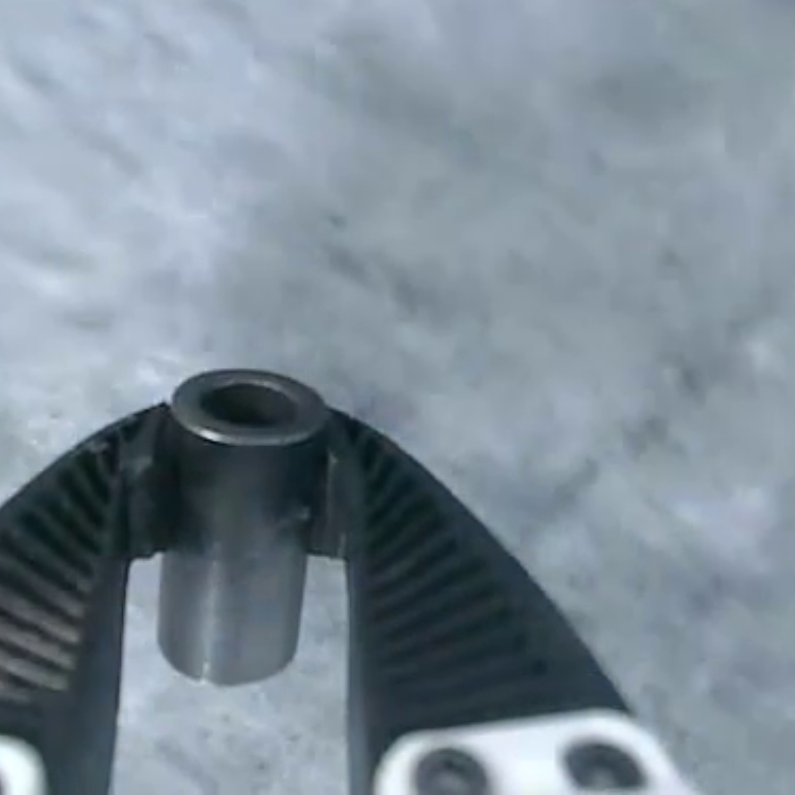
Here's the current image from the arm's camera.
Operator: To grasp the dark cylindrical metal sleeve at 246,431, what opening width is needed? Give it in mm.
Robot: 16mm
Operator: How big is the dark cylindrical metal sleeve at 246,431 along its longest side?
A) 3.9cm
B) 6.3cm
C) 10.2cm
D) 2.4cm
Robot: A
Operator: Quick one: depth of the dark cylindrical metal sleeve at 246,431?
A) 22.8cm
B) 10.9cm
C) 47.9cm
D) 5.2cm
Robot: B
